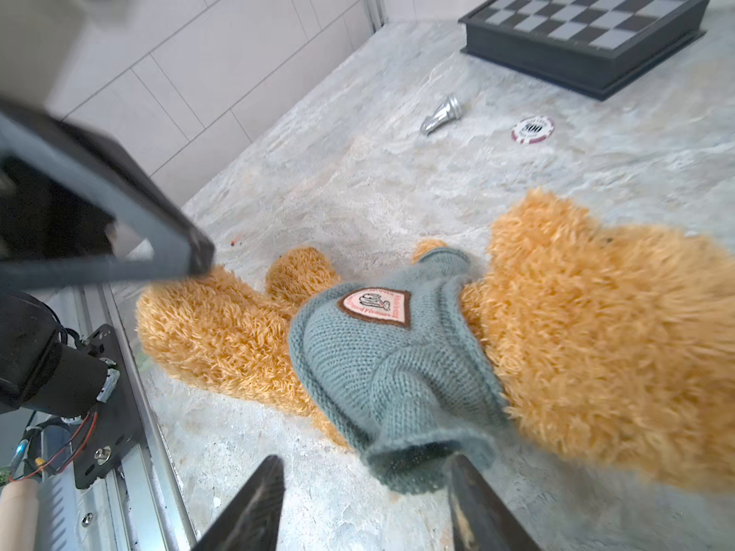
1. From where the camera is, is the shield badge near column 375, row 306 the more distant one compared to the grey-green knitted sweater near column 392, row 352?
yep
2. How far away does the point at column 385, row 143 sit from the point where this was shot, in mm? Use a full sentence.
Along the camera's viewing axis, the point at column 385, row 143 is 441 millimetres out.
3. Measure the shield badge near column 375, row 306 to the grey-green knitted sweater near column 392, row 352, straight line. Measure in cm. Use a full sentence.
The grey-green knitted sweater near column 392, row 352 lies at a distance from the shield badge near column 375, row 306 of about 3 centimetres.
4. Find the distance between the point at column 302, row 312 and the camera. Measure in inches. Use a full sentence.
The camera is separated from the point at column 302, row 312 by 6 inches.
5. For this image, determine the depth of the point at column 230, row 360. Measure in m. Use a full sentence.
Looking through the camera, the point at column 230, row 360 is about 0.17 metres away.
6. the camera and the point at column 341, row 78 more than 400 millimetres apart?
yep
